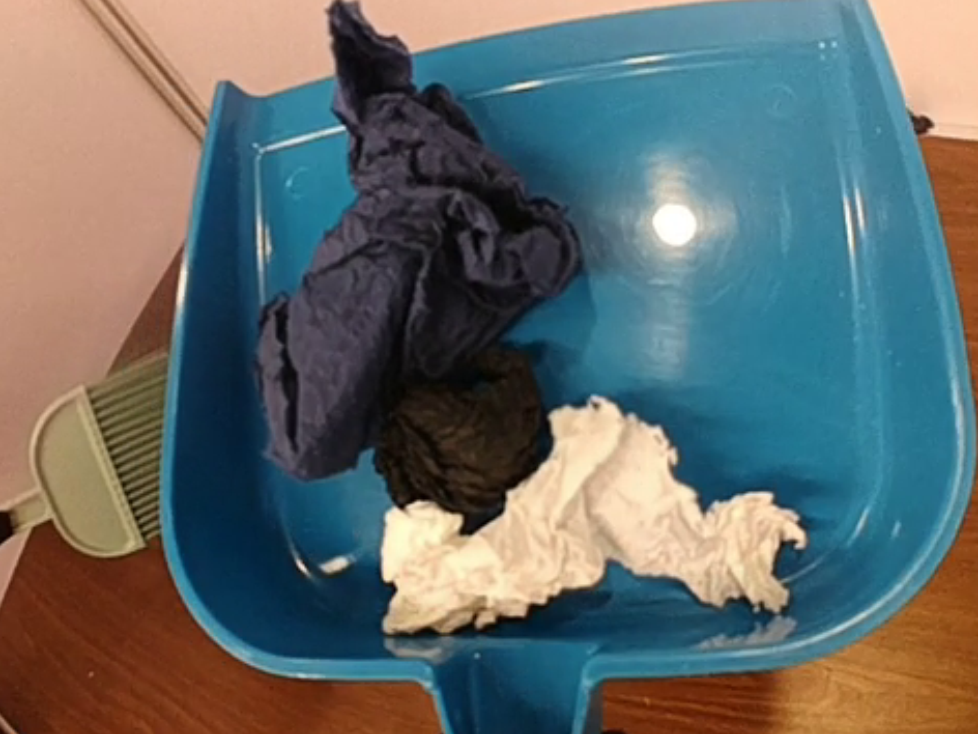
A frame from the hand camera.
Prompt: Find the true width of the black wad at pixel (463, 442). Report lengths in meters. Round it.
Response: 0.03 meters.

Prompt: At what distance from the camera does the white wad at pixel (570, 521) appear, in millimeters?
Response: 100 millimeters.

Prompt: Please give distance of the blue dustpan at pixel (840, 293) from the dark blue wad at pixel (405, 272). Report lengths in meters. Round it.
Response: 0.07 meters.

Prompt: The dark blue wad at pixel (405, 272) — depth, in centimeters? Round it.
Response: 10 centimeters.

